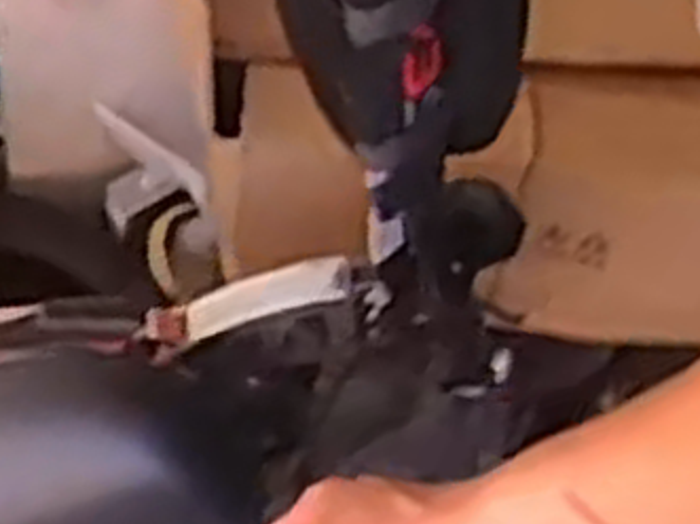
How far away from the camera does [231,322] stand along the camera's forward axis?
1.071 m

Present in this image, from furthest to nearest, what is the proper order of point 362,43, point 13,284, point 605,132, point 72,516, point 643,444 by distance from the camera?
point 13,284 > point 605,132 > point 72,516 > point 362,43 > point 643,444

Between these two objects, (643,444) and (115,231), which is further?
(115,231)

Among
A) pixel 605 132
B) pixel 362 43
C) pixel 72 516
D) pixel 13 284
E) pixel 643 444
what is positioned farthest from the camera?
pixel 13 284

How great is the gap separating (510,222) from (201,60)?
0.315 meters

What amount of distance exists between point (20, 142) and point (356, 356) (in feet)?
2.004

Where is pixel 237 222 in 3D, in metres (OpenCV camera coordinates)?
(-0.095, -0.033, 1.388)

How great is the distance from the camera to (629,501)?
0.613m

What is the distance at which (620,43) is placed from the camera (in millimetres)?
1446

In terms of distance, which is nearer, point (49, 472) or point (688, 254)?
point (49, 472)

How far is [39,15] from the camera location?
4.872 ft

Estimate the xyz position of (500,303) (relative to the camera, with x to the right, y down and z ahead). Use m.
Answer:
(0.137, 0.038, 1.505)

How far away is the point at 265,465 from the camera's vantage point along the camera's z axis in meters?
1.574

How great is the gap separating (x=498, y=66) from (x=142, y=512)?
0.321m

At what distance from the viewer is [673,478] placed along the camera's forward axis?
60.0 centimetres

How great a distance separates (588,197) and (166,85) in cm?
41.7

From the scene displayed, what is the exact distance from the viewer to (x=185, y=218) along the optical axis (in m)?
1.605

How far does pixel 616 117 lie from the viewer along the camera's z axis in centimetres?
140.2

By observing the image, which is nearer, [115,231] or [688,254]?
[688,254]

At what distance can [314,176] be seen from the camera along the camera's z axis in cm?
138.1

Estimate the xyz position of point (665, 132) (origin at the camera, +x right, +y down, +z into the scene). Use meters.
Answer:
(0.266, -0.110, 1.400)

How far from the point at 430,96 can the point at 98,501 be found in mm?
291

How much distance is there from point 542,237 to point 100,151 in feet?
1.543
